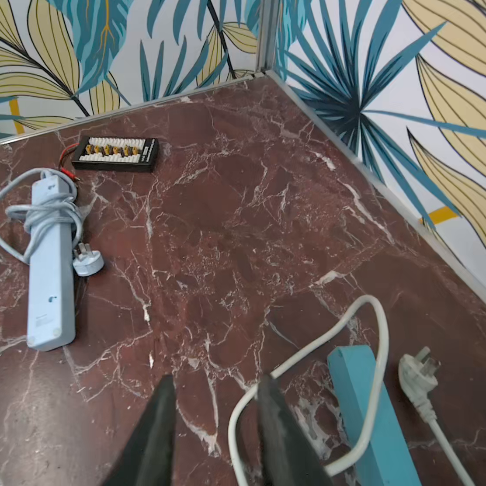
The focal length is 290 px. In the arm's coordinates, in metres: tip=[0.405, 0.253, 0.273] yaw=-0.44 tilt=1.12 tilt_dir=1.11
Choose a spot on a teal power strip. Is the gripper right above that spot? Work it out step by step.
Teal power strip: pixel (386, 465)
Spot straight below the gripper: (205, 438)
Gap right in the image ≈ 0.150 m
Gap up in the image ≈ -0.019 m
Image right, in the arm's axes = (cos(yaw), sin(yaw)) = (cos(-0.44), sin(-0.44)) = (0.905, -0.426)
Image up, in the arm's axes = (-sin(yaw), cos(yaw)) = (0.426, 0.905)
Move = gap right × image right + gap up × image up = 0.150 × (0.905, -0.426) + (-0.019) × (0.426, 0.905) = (0.128, -0.081) m
New position = tip + move = (0.405, 0.253) + (0.128, -0.081) = (0.533, 0.172) m
Distance to move = √(0.128² + (-0.081)²) = 0.151 m
Lined up (within 0.02 m)? 0.151 ≥ 0.02, so no
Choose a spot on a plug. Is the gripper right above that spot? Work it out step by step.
Plug: pixel (418, 368)
Spot straight below the gripper: (205, 438)
Gap right in the image ≈ 0.222 m
Gap up in the image ≈ 0.057 m
Image right, in the arm's axes = (cos(yaw), sin(yaw)) = (cos(-0.44), sin(-0.44)) = (0.905, -0.426)
Image up, in the arm's axes = (-sin(yaw), cos(yaw)) = (0.426, 0.905)
Move = gap right × image right + gap up × image up = 0.222 × (0.905, -0.426) + 0.057 × (0.426, 0.905) = (0.225, -0.043) m
New position = tip + move = (0.405, 0.253) + (0.225, -0.043) = (0.630, 0.210) m
Distance to move = √(0.225² + (-0.043)²) = 0.229 m
Lined up (within 0.02 m)? 0.229 ≥ 0.02, so no
